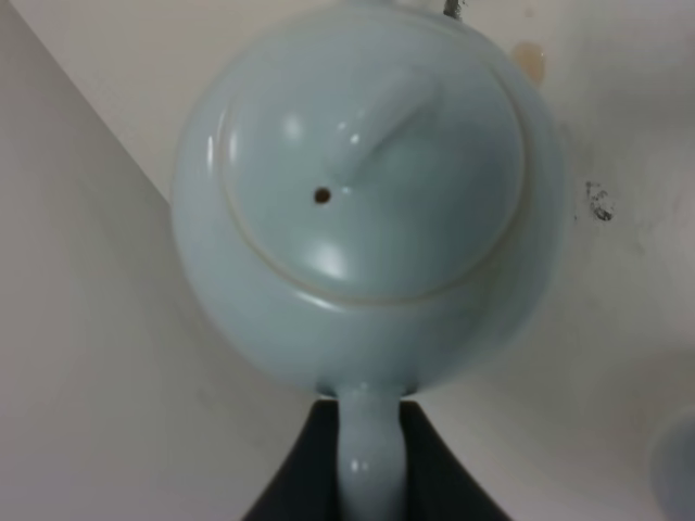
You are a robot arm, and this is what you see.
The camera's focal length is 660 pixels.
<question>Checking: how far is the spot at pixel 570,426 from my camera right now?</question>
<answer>Approximately 9.6 inches</answer>
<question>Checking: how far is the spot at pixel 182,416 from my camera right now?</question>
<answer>Approximately 14.5 inches</answer>
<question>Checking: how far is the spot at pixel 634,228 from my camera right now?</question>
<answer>Approximately 7.8 inches</answer>
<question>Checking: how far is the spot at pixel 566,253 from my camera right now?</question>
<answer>Approximately 8.5 inches</answer>
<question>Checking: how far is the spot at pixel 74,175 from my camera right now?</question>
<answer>Approximately 15.2 inches</answer>
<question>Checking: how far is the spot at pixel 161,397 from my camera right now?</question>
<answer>Approximately 14.4 inches</answer>
